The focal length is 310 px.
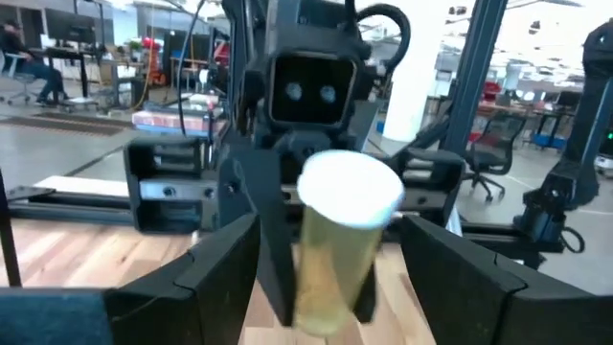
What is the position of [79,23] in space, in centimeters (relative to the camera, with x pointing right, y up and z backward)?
(-311.6, 206.6, -418.4)

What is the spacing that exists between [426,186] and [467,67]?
1.281ft

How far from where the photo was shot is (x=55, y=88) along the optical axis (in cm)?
438.8

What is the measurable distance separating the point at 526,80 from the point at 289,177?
546.1 cm

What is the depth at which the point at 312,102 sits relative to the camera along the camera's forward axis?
0.176 m

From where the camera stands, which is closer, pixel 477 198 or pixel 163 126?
pixel 163 126

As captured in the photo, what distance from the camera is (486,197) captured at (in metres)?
3.344

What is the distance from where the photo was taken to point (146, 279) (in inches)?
2.41

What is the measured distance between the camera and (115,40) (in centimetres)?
429.8

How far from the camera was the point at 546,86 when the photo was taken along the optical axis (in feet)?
14.566

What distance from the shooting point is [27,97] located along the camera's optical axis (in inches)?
173.84

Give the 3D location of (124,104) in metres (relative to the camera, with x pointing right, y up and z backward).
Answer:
(-2.848, 1.082, -4.755)

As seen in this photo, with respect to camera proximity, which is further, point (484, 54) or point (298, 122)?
point (484, 54)

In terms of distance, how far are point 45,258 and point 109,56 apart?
4.976 metres

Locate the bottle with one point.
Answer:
(334,250)

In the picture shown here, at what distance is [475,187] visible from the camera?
3.567 m

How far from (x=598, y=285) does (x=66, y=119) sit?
5.769 m

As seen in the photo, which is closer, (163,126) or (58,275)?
(58,275)
